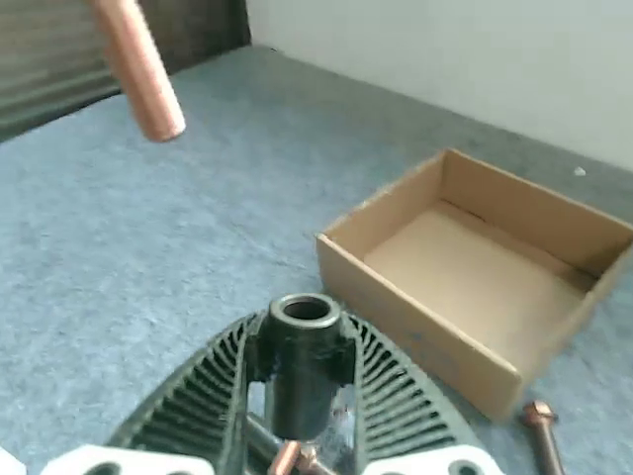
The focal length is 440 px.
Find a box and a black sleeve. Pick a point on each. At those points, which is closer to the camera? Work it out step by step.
Box: at (485, 282), depth ≈ 33.2 cm
Black sleeve: at (302, 364), depth ≈ 11.0 cm
Comparison: 11.0 < 33.2
Answer: black sleeve
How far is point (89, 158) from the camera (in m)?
0.504
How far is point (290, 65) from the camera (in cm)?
66.6
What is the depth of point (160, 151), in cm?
50.6
